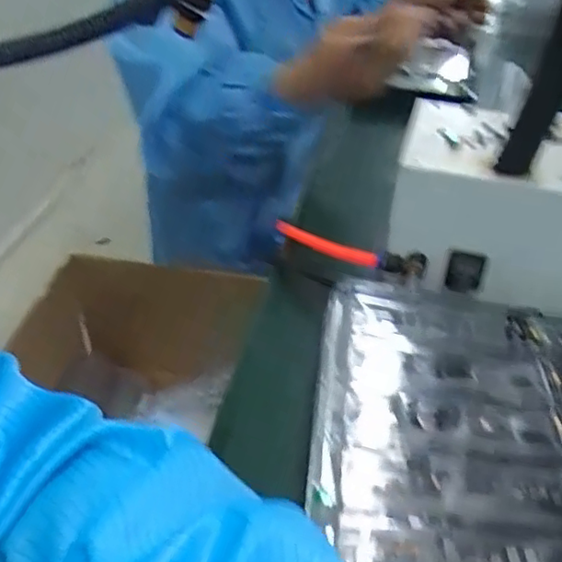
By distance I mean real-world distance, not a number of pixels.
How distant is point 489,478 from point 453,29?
86.8 centimetres

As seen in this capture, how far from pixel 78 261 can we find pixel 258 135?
0.311 meters

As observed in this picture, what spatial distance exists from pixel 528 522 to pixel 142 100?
623 millimetres

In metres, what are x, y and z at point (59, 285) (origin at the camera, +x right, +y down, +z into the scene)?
(-0.285, 0.008, 0.831)

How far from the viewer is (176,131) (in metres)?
0.696

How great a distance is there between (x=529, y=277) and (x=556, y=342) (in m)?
0.127

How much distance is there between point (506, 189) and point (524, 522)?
235 millimetres

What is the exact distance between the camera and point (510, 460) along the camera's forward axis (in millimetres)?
312

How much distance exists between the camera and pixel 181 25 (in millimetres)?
430

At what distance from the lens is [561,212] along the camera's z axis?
43.1cm

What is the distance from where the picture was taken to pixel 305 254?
0.505 meters

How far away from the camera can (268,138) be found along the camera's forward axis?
0.662 metres

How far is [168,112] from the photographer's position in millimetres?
681

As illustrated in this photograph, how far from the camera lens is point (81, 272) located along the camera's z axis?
0.826 metres

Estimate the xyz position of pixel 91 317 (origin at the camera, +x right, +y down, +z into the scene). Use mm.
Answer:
(-246, 50, 833)

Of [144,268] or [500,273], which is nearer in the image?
[500,273]

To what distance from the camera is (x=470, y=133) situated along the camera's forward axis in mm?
476

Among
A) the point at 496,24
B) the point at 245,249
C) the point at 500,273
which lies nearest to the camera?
the point at 500,273

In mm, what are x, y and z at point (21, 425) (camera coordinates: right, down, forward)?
(-121, 68, 297)

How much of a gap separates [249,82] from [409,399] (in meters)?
0.454

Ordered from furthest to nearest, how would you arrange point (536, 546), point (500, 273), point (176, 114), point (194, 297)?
1. point (194, 297)
2. point (176, 114)
3. point (500, 273)
4. point (536, 546)

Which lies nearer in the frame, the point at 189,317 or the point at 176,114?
the point at 176,114

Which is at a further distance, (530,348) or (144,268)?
(144,268)
